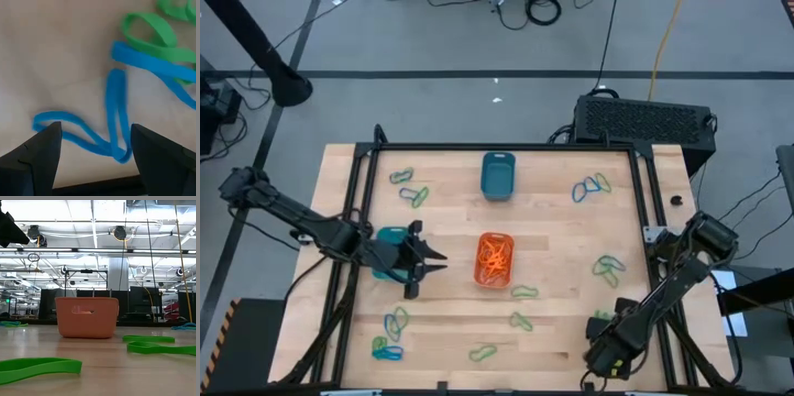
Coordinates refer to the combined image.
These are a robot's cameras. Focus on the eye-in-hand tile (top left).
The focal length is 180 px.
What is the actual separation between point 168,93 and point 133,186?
4.38 inches

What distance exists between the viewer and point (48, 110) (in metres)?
0.12

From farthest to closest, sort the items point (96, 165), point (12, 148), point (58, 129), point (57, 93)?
point (96, 165)
point (12, 148)
point (57, 93)
point (58, 129)

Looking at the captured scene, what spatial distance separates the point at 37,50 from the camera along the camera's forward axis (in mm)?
93

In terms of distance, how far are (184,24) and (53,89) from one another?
79 mm

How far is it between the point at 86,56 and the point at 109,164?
4.22 inches

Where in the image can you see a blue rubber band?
(116,111)

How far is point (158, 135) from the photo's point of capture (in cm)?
8.8

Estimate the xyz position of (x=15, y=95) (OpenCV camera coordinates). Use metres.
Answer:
(-0.053, -0.002, 0.109)

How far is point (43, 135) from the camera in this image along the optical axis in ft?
0.26

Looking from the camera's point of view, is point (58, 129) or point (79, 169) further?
point (79, 169)

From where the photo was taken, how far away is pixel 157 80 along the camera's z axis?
11.2 centimetres

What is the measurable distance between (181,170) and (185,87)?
0.07 metres

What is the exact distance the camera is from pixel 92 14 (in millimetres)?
85

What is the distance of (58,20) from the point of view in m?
0.09

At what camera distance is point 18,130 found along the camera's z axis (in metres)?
0.13

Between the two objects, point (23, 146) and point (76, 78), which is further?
point (76, 78)

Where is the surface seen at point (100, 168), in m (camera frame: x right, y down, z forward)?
(0.002, 0.066, 0.166)
